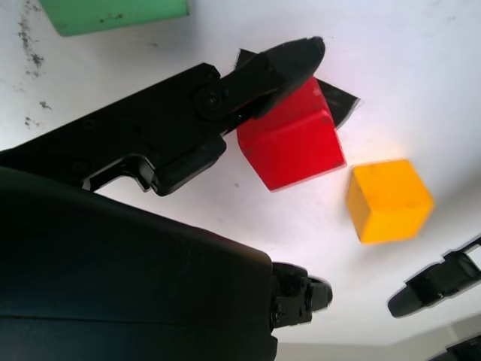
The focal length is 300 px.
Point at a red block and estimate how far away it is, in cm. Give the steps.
Location: (290, 141)
Endpoints: (248, 161), (332, 119)
Size in the image = √((332 - 248)² + (161 - 119)²) = 94 px
Actual size ≈ 4.8 cm
Depth = focal length · actual size / size in the image = 300 · 4.8 / 94 = 15.3 cm
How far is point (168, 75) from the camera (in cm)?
17.2
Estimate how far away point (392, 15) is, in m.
0.155
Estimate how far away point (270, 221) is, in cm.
30.2
